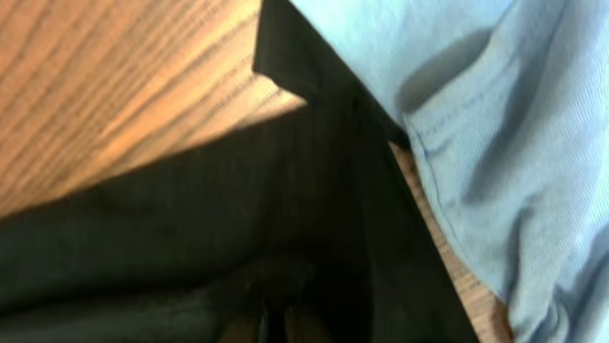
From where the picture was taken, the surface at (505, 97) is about 125 millimeters away.
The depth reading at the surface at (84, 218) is 173 millimeters.
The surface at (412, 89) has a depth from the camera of 133 millimeters.
